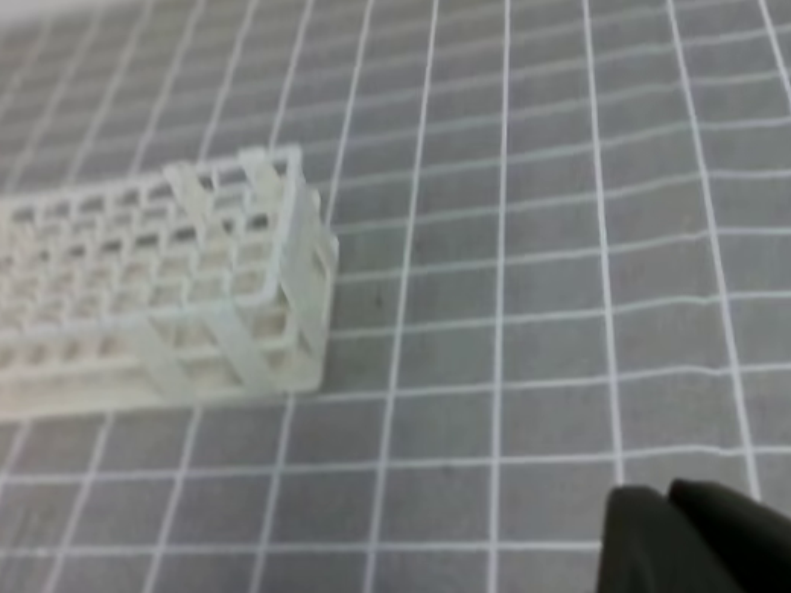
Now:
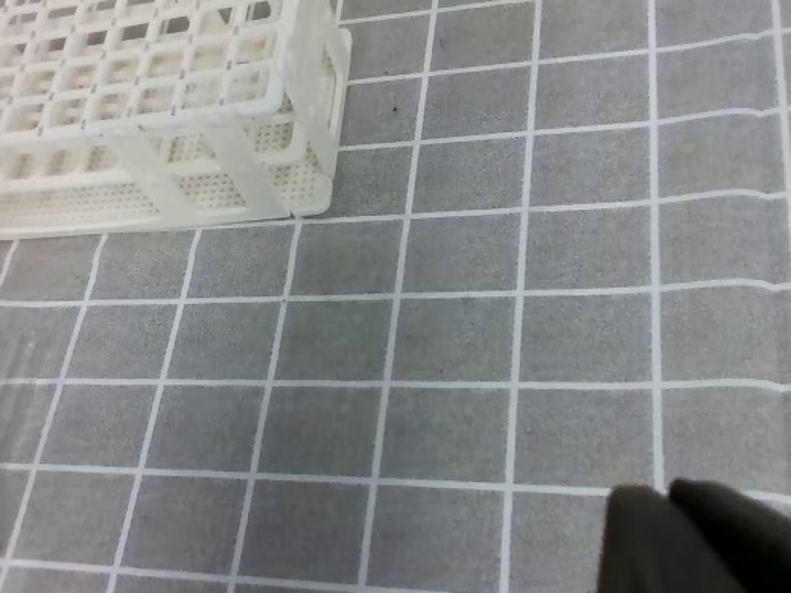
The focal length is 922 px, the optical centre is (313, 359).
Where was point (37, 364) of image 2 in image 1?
[40, 535]
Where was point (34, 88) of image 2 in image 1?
[56, 288]
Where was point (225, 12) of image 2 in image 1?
[228, 223]
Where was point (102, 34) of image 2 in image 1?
[118, 242]
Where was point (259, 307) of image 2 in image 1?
[254, 477]
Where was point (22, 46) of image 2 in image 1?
[46, 253]
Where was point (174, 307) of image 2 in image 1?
[173, 479]
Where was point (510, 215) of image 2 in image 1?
[484, 391]
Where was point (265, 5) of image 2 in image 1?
[263, 217]
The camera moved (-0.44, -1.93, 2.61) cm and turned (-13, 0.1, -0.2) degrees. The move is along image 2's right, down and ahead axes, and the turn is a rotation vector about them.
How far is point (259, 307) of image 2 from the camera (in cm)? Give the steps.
Match in image 1: (254, 477)
Lens distortion: small
Without the rotation = (254, 477) rotated by (13, -0.1, 0.2) degrees = (253, 267)
Parallax in y = 267 - 307 = -40 px
Pixels from centre = 267 - 359 = -92 px
Depth = (focal length × move down - pixels from centre × move ahead) / parallax = (922 × (-1.93) - (-92) × 2.61) / (-40) = (-1779.46 - (-240.12)) / (-40) = -1539.34 / (-40) = 38.5 cm
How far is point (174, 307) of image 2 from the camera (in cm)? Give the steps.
Match in image 1: (173, 479)
Lens distortion: small
Without the rotation = (173, 479) rotated by (13, -0.1, 0.2) degrees = (172, 268)
Parallax in y = 268 - 307 = -39 px
Pixels from centre = 268 - 359 = -91 px
Depth = (focal length × move down - pixels from centre × move ahead) / parallax = (922 × (-1.93) - (-91) × 2.61) / (-39) = (-1779.46 - (-237.51)) / (-39) = -1541.95 / (-39) = 39.5 cm
